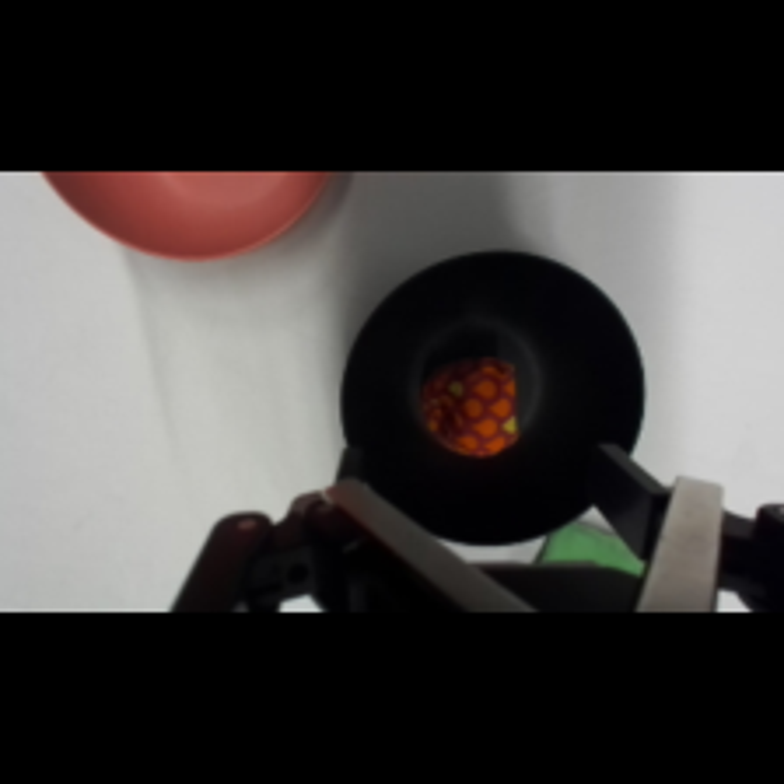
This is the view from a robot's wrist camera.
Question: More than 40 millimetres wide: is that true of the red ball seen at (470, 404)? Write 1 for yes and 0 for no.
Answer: 1

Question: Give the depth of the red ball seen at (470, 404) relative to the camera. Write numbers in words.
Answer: Two hundred eighty-one millimetres

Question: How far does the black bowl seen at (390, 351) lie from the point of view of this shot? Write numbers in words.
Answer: Two hundred seventy-seven millimetres

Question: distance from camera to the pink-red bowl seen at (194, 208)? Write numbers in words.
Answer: Two hundred seventy-nine millimetres

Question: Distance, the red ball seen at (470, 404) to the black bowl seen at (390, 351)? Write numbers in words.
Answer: Sixty-four millimetres

